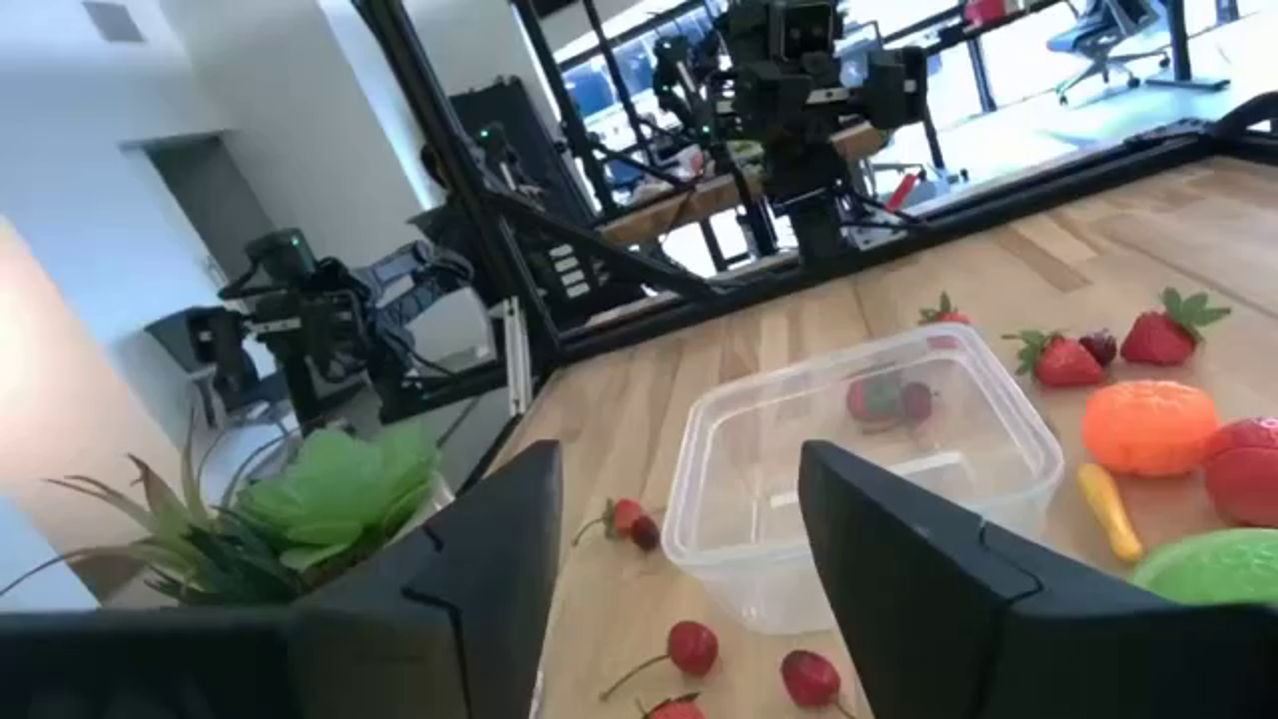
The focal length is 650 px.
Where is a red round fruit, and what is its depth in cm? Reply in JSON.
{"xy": [1241, 466], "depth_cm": 24.8}
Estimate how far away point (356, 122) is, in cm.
389.9
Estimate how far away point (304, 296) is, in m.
0.830
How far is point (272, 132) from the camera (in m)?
3.977
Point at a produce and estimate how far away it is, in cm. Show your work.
Position in the image: (1165, 338)
Edge pixels: (1141, 362), (1202, 294)
Apparent size = √((1202 − 1141)² + (362 − 294)²) = 91 px
Actual size ≈ 5.0 cm
Distance from the camera = focal length × actual size / apparent size = 650 × 5.0 / 91 = 35.7 cm
